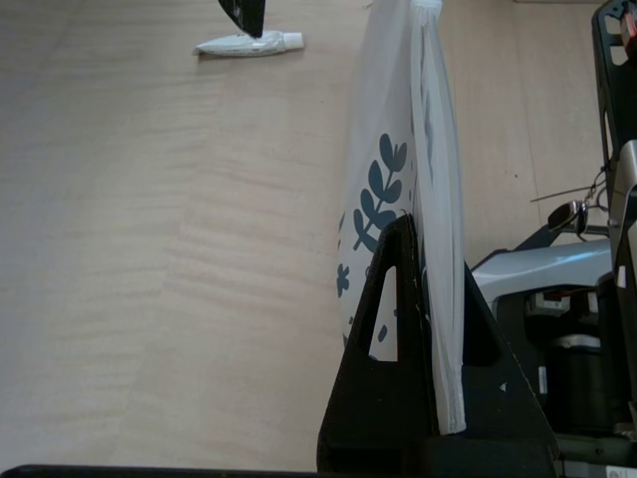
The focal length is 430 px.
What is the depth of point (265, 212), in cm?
24.0
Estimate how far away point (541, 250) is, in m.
0.780
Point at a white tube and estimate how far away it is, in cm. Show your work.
Location: (235, 45)
Edge pixels: (193, 52), (302, 38)
Apparent size = sqrt((302 - 193)^2 + (52 - 38)^2) = 110 px
Physical size: about 7.6 cm
Depth = focal length * physical size / apparent size = 430 * 7.6 / 110 = 29.7 cm
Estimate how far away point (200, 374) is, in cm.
20.3
